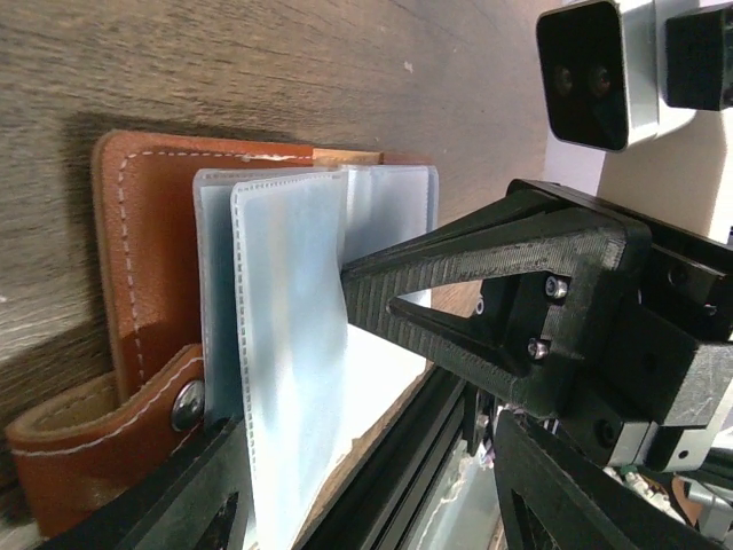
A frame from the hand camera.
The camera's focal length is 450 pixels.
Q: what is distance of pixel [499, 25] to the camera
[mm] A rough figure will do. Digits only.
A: 294
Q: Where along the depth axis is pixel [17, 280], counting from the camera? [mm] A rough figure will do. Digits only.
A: 66
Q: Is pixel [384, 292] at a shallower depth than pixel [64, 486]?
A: No.
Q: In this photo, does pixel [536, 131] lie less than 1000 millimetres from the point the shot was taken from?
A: Yes.
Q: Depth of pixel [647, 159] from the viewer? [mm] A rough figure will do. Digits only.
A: 144
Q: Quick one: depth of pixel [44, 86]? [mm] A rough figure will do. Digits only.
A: 66
